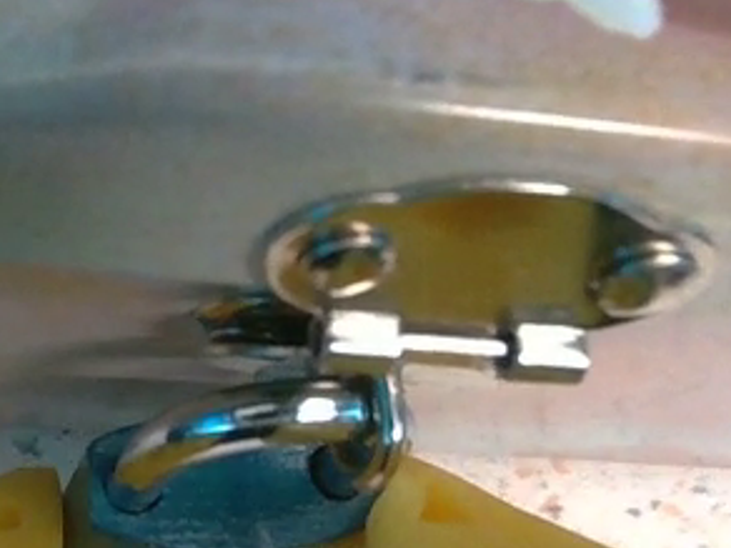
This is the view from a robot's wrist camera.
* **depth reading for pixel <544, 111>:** 49 millimeters
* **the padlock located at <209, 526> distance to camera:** 81 millimeters
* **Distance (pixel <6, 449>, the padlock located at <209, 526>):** 44 millimeters
